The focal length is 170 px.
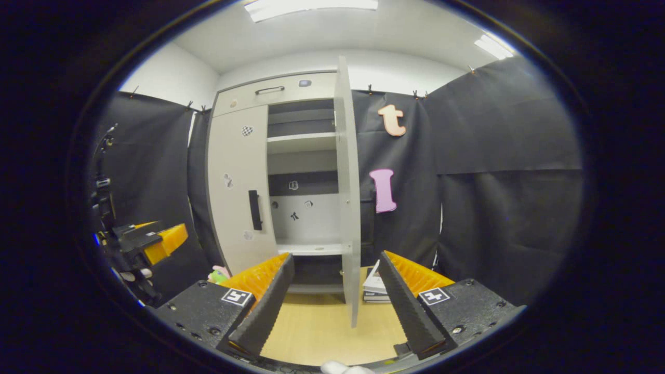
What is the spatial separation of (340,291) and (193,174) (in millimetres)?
1272

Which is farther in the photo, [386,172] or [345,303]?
[386,172]

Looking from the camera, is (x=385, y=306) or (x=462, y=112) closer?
(x=385, y=306)

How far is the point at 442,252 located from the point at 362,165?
0.991 m

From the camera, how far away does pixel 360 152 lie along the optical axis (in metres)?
1.044

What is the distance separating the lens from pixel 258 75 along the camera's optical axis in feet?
3.929

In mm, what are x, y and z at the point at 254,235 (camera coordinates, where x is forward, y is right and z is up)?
(522, -280, -176)

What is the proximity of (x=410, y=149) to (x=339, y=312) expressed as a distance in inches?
47.46

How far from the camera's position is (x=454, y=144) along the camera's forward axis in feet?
2.790

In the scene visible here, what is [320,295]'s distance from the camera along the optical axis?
71.5cm

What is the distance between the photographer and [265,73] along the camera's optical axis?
1.202 m

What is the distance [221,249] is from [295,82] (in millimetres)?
799

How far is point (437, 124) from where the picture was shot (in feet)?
3.169

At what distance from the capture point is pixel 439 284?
7.6 cm

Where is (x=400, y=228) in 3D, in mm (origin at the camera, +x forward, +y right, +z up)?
(1086, 477, -300)

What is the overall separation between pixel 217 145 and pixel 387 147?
998 mm

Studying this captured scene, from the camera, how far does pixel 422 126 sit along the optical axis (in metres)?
1.059

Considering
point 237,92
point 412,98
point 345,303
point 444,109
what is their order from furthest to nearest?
point 412,98, point 444,109, point 345,303, point 237,92

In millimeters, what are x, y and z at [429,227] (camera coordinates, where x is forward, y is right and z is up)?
(1083, 724, -311)

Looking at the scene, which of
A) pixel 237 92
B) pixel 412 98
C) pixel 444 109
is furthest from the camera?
pixel 412 98

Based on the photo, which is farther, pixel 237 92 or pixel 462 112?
pixel 462 112

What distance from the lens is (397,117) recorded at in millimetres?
1060

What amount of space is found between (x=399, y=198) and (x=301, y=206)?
2.165 ft
